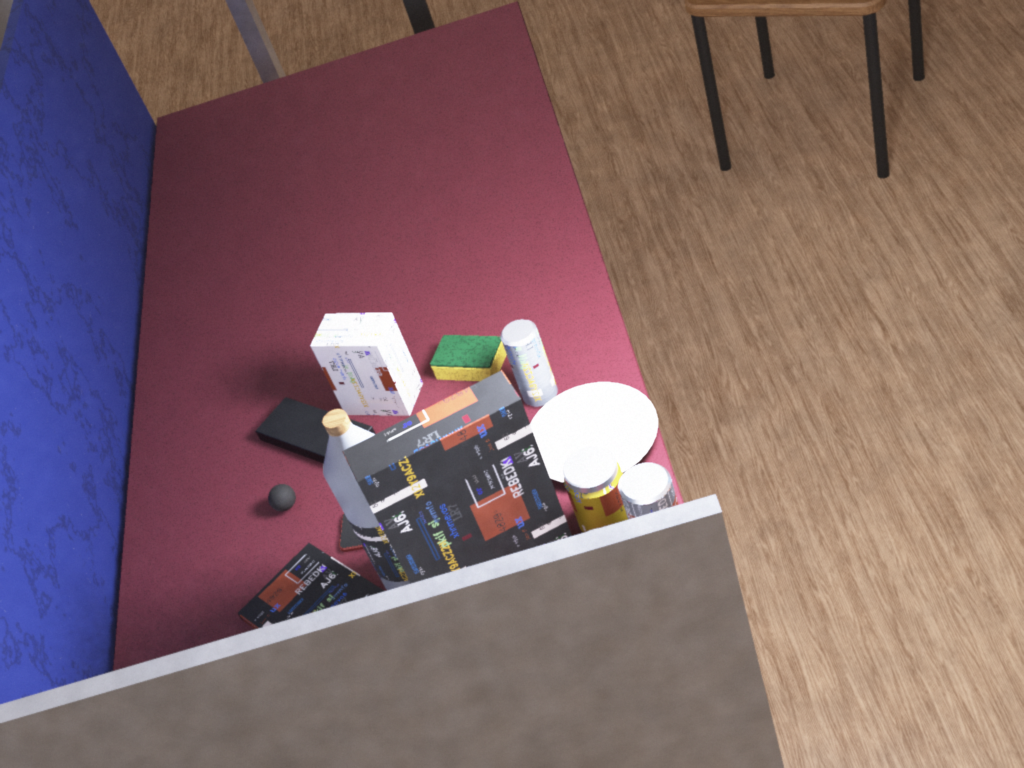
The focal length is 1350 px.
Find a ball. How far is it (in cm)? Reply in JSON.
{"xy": [281, 497], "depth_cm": 193.9}
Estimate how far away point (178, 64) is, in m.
4.415
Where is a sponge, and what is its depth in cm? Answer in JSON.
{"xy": [468, 357], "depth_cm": 204.0}
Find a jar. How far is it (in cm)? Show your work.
Location: (594, 487)
Edge pixels: (568, 494), (619, 479)
Apparent span = √((619 - 568)² + (494 - 479)²) = 53 px
Physical span ≈ 6.7 cm
Depth = focal length · physical span / apparent span = 1350 · 6.7 / 53 = 170.7 cm
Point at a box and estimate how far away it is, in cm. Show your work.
Location: (460, 482)
Edge pixels: (383, 530), (540, 451)
Apparent span = √((540 - 383)² + (530 - 451)²) = 176 px
Physical span ≈ 20.9 cm
Depth = focal length · physical span / apparent span = 1350 · 20.9 / 176 = 160.3 cm
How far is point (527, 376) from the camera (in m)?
1.930
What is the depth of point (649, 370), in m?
2.871
